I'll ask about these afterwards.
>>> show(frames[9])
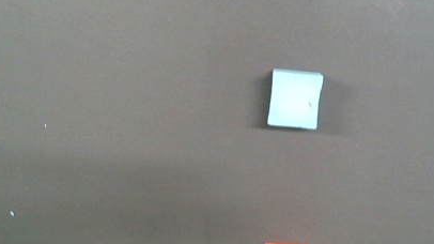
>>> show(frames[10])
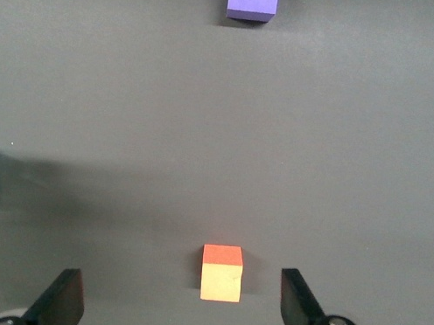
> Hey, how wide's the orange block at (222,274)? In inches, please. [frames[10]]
2.4 in
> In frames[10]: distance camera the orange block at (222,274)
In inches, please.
19.9 in
